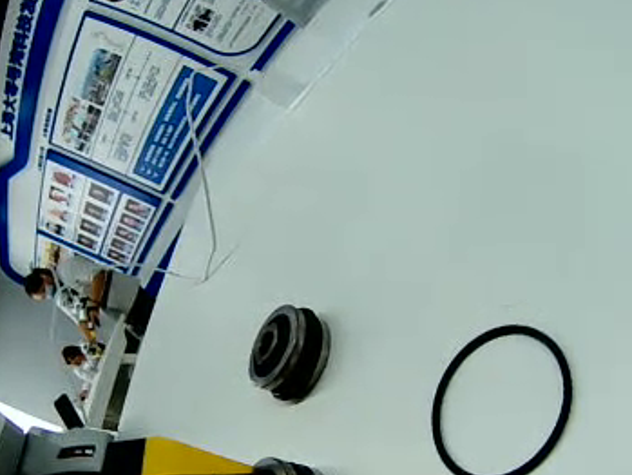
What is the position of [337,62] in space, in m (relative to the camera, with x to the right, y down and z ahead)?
(0.030, -0.209, 0.423)

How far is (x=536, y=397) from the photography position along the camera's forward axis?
7.9 centimetres

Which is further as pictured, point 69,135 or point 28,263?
point 28,263

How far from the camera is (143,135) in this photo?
2.404m

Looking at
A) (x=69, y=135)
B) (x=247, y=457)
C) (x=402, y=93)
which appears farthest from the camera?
(x=69, y=135)

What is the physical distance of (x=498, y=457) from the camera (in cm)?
7.7

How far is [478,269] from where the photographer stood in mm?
119

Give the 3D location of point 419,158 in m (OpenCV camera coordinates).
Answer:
(0.051, -0.040, 0.183)

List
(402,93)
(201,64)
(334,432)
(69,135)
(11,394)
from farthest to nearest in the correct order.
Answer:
(11,394) → (69,135) → (201,64) → (402,93) → (334,432)

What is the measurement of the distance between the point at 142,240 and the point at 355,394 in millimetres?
3352

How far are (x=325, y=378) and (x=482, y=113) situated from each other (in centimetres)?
13.7

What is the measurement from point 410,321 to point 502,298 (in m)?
0.038

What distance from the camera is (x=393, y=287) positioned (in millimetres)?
151

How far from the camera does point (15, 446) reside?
0.378 ft

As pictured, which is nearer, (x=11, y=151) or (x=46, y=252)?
(x=11, y=151)

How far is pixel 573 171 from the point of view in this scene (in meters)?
0.102

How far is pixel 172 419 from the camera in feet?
1.008

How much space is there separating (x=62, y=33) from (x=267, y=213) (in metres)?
2.446

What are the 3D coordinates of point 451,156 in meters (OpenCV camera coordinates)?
(0.060, -0.038, 0.161)

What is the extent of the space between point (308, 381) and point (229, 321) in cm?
15.8

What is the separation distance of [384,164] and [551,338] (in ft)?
0.469

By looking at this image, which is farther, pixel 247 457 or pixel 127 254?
pixel 127 254

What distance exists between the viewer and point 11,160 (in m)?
2.437
